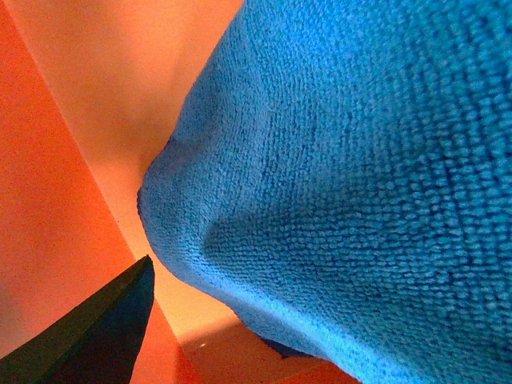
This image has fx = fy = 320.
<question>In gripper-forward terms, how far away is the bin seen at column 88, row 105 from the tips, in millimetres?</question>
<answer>116mm</answer>
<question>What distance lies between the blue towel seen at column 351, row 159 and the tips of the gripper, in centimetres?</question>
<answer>4.6cm</answer>
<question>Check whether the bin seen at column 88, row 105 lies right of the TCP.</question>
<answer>No</answer>
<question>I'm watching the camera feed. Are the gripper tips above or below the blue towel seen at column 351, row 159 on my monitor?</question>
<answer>Below</answer>
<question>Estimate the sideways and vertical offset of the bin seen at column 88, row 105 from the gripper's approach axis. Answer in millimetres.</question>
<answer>Left 110mm / up 22mm</answer>
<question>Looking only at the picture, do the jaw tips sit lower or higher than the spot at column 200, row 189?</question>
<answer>Lower</answer>
